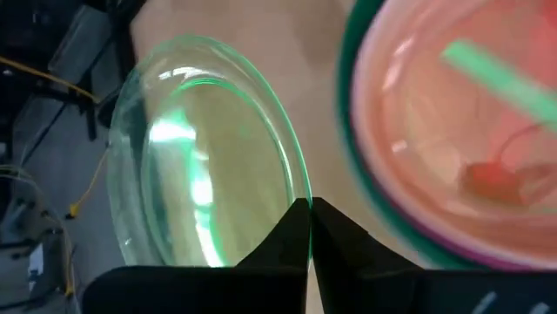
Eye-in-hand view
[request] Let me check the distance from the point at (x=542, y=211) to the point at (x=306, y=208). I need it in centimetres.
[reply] roughly 12.1 cm
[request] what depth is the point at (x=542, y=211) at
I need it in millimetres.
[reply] roughly 131 mm
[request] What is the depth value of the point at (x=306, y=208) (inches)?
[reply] roughly 3.7 in
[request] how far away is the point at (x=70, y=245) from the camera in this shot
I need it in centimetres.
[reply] roughly 213.7 cm
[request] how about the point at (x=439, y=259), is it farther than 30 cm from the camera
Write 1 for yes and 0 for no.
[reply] 0
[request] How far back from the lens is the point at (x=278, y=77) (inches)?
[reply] roughly 10.3 in
